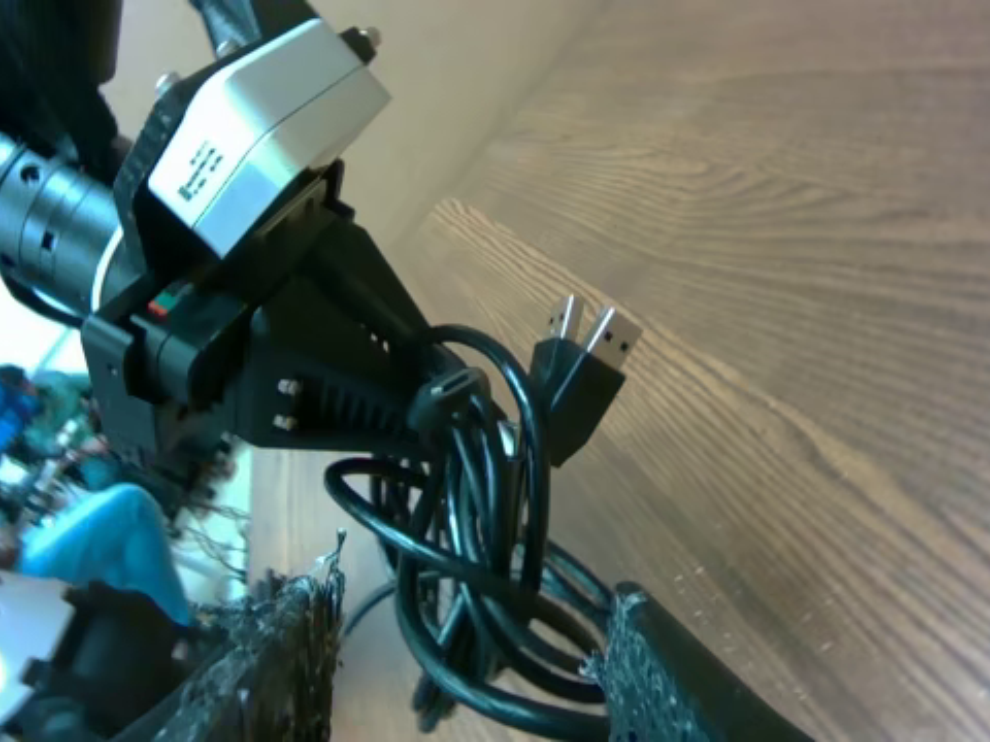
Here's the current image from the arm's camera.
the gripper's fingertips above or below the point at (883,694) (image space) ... above
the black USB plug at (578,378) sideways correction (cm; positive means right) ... 2.4
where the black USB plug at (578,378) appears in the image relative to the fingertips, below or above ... above
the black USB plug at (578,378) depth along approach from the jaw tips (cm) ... 7.6
